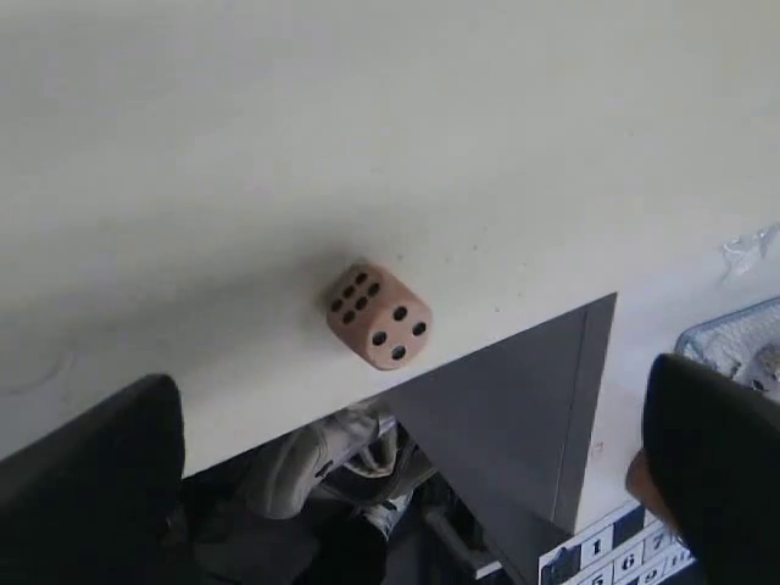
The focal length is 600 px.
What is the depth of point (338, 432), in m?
1.038
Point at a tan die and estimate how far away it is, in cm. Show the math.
Pixel: (378, 315)
Edges: (336, 282), (419, 351)
Apparent span = sqrt((419 - 336)^2 + (351 - 282)^2) = 108 px
Actual span: about 4.0 cm
Distance = focal length * actual span / apparent span = 600 * 4.0 / 108 = 22.2 cm
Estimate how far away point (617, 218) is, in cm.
28.8
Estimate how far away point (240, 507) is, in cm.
100.1
